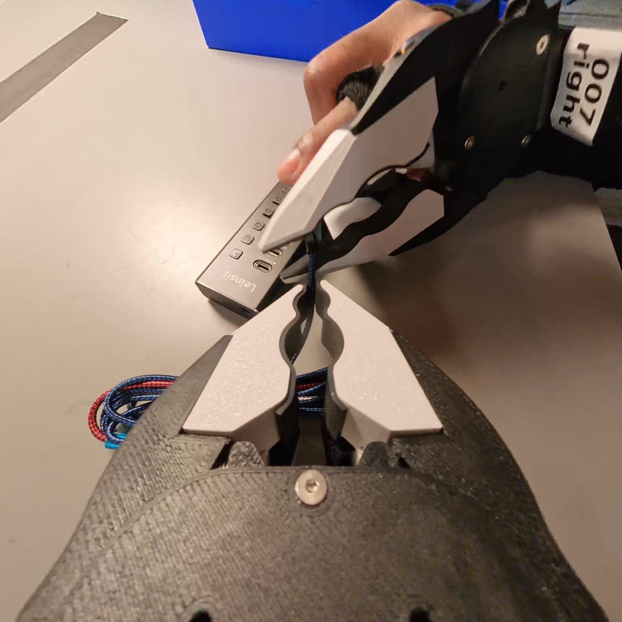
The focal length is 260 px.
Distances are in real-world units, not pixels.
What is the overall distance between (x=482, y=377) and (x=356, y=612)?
0.165m

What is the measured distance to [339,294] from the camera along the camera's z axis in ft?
0.388

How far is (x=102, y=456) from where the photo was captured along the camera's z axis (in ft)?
0.458

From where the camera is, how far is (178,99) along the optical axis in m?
0.282

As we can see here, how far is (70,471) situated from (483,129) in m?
0.272

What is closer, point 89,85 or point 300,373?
point 300,373

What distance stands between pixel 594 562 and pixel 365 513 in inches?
6.96

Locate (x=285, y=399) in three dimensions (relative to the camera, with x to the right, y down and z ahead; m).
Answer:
(-0.007, 0.025, 0.072)

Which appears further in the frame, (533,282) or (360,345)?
(533,282)

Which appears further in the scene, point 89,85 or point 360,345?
point 89,85

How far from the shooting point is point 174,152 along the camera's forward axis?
246mm

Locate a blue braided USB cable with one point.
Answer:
(311,266)

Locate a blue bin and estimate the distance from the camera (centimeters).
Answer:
[269,27], 30.0 centimeters

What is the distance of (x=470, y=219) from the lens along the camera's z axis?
22.6cm

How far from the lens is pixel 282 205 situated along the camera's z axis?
0.126 meters

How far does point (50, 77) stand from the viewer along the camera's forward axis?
29.0cm

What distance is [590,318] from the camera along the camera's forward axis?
0.614 feet

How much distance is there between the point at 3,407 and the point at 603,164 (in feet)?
1.552

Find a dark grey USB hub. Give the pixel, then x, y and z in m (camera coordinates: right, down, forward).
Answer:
[235,269], at (-0.048, -0.026, 0.165)

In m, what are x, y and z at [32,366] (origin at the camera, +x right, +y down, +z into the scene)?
(-0.168, 0.034, 0.158)
